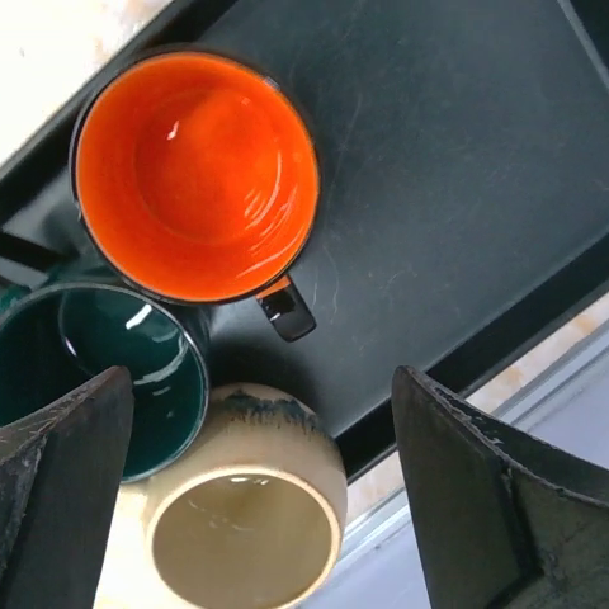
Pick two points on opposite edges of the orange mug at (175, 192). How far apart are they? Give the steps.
Actual size ≈ 8.6 cm
Endpoints: (74, 190), (317, 197)
Apparent size = √((317 - 74)² + (197 - 190)²) = 243 px
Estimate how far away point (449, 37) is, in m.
0.262
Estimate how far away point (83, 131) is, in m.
0.186
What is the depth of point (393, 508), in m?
0.375
